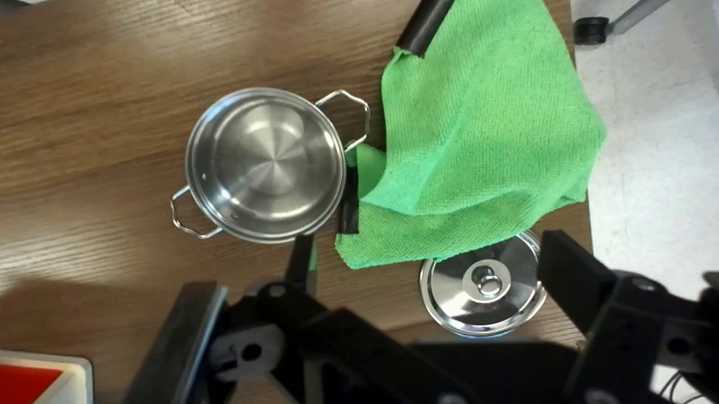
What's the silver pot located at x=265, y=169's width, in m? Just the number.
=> 0.104
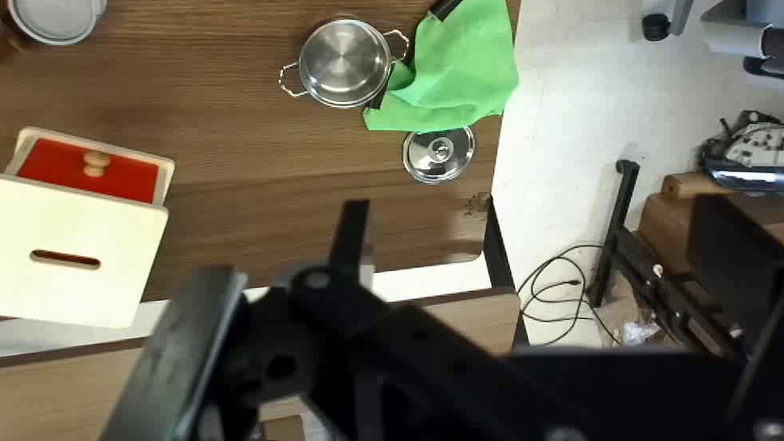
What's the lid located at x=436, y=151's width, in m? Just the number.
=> 0.092
